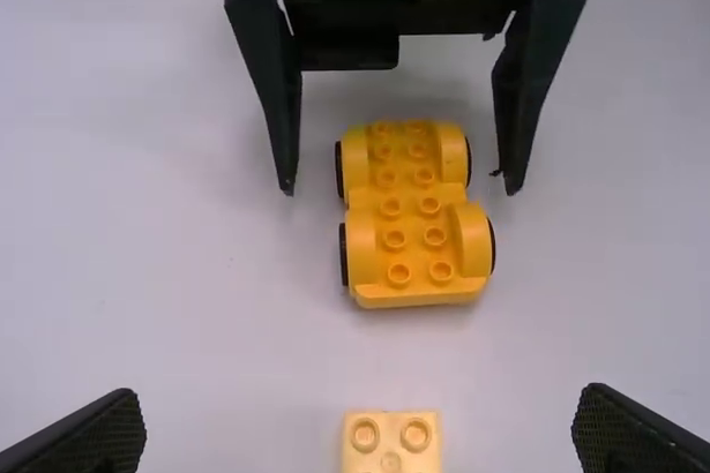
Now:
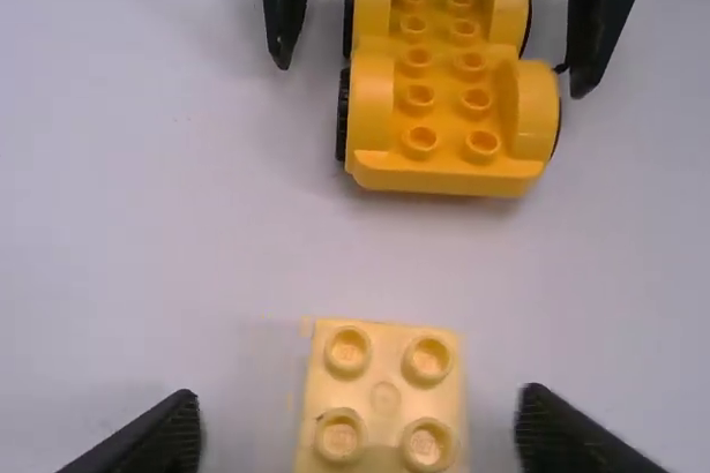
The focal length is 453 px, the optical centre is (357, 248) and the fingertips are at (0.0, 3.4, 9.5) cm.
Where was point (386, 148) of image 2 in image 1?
[376, 282]
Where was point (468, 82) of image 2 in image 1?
[429, 219]
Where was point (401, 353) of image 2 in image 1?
[398, 432]
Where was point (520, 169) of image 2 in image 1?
[470, 284]
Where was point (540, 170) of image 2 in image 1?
[485, 282]
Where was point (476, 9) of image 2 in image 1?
[430, 157]
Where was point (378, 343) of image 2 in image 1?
[383, 426]
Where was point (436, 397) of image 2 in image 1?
[424, 458]
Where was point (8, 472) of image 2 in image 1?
out of view
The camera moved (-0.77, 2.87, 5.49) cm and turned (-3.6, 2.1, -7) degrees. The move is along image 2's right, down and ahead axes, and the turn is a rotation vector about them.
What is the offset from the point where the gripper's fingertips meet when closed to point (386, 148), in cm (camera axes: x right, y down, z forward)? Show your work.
In image 1: (376, 282)
Lens distortion: small
With the camera's turn undone = (376, 282) rotated by (3.6, -2.1, 7) degrees = (357, 255)
Shift in y = 255 − 148 = 107 px
Pixels from centre = 255 − 248 = 7 px
Depth = (focal length × move down − pixels from centre × move ahead) / shift = (453 × 2.87 − 7 × 5.49) / 107 = (1300.11 − 38.43) / 107 = 1261.68 / 107 = 11.8 cm
Right of the camera = (x − centre x) × depth / focal length = (386 − 357) × 11.8 / 453 = 0.8 cm
Down from the camera = (y − centre y) × depth / focal length = (148 − 248) × 11.8 / 453 = -2.6 cm
From the fingertips = (right, down, depth) − fingertips = (0.8, -2.6, 11.8) − (0.0, 3.4, 9.5) = (0.8, -6.0, 2.3) cm
Would the fingertips close on that exact spot? no
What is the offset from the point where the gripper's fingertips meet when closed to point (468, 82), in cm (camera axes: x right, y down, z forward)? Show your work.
In image 1: (429, 219)
Lens distortion: small
With the camera's turn undone = (429, 219) rotated by (3.6, -2.1, 7) degrees = (417, 199)
Shift in y = 199 − 82 = 117 px
Pixels from centre = 199 − 248 = -49 px
Depth = (focal length × move down − pixels from centre × move ahead) / shift = (453 × 2.87 − (-49) × 5.49) / 117 = (1300.11 − (-269.01)) / 117 = 1569.12 / 117 = 13.4 cm
Right of the camera = (x − centre x) × depth / focal length = (468 − 357) × 13.4 / 453 = 3.3 cm
Down from the camera = (y − centre y) × depth / focal length = (82 − 248) × 13.4 / 453 = -4.9 cm
From the fingertips = (right, down, depth) − fingertips = (3.3, -4.9, 13.4) − (0.0, 3.4, 9.5) = (3.3, -8.3, 3.9) cm
Would the fingertips close on that exact spot? no
